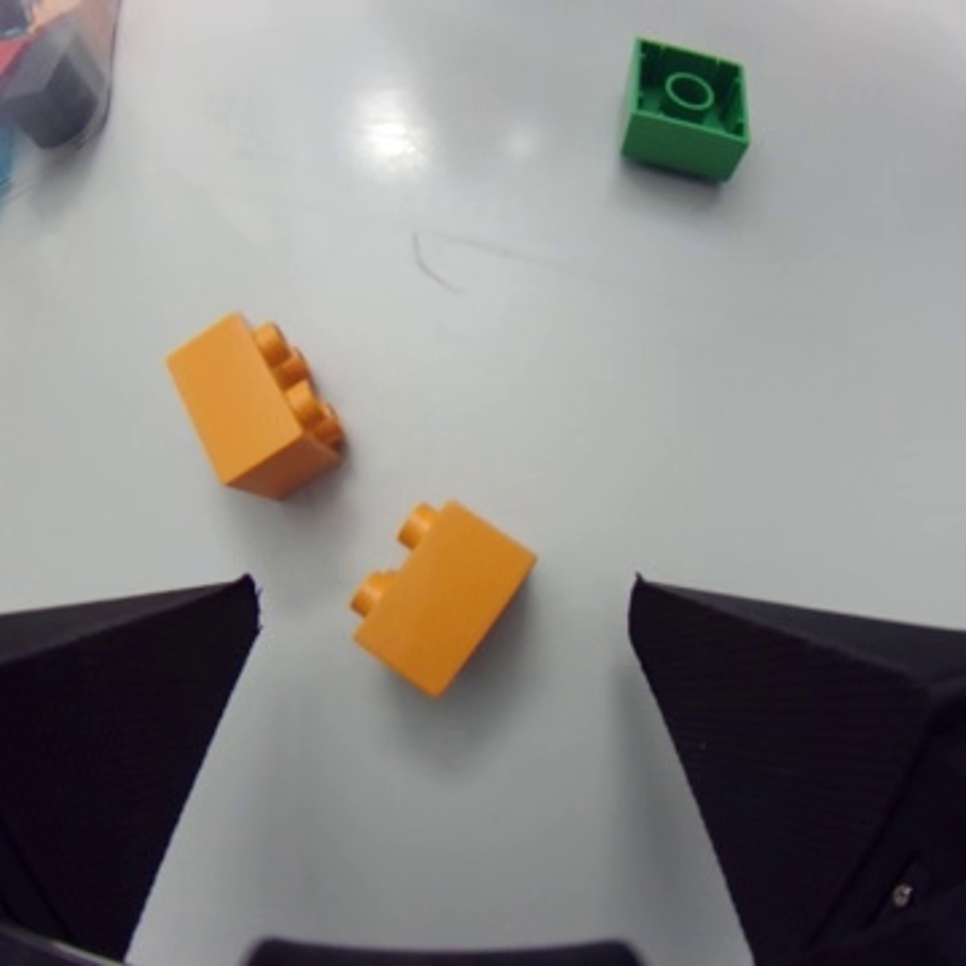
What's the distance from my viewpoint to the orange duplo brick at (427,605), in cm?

9.8 cm.

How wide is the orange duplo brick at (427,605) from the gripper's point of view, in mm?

17 mm.

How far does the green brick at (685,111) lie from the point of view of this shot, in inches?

5.2 in.

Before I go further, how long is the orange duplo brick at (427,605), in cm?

2.9 cm.

